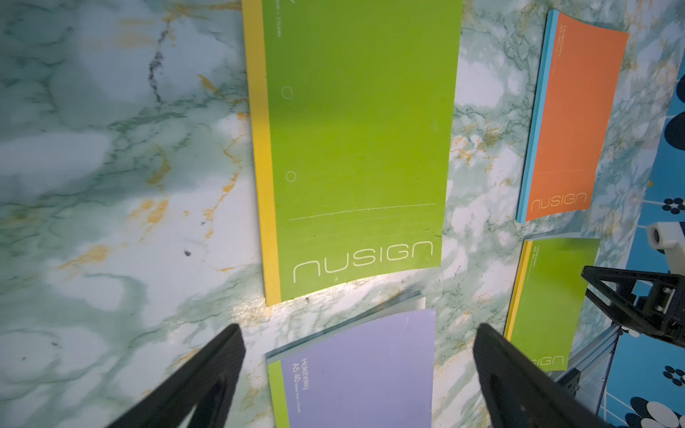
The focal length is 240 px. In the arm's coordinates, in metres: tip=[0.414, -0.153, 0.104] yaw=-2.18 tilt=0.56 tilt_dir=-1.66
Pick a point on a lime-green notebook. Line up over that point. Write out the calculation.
Lime-green notebook: at (353, 64)
Going straight down, the gripper lands at: (296, 256)
Offset right in the picture ≈ 0.042 m
Offset up in the picture ≈ 0.120 m
Picture right, in the arm's axes = (cos(yaw), sin(yaw)) = (cos(-2.18), sin(-2.18)) = (-0.572, -0.820)
Picture up, in the arm's axes = (-sin(yaw), cos(yaw)) = (0.820, -0.572)
Move = offset right · picture right + offset up · picture up = 0.042 · (-0.572, -0.820) + 0.120 · (0.820, -0.572) = (0.074, -0.103) m
New position = tip + move = (0.414, -0.153) + (0.074, -0.103) = (0.488, -0.256) m
Length of the move = √(0.074² + (-0.103)²) = 0.127 m
Lined up before the move (within 0.02 m)? 0.127 ≥ 0.02, so no
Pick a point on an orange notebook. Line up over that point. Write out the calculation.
Orange notebook: at (583, 49)
Going straight down, the gripper lands at: (296, 256)
Offset right in the picture ≈ 0.336 m
Offset up in the picture ≈ 0.174 m
Picture right, in the arm's axes = (cos(yaw), sin(yaw)) = (cos(-2.18), sin(-2.18)) = (-0.572, -0.820)
Picture up, in the arm's axes = (-sin(yaw), cos(yaw)) = (0.820, -0.572)
Move = offset right · picture right + offset up · picture up = 0.336 · (-0.572, -0.820) + 0.174 · (0.820, -0.572) = (-0.050, -0.375) m
New position = tip + move = (0.414, -0.153) + (-0.050, -0.375) = (0.364, -0.528) m
Length of the move = √((-0.050)² + (-0.375)²) = 0.378 m
Lined up before the move (within 0.02 m)? 0.378 ≥ 0.02, so no
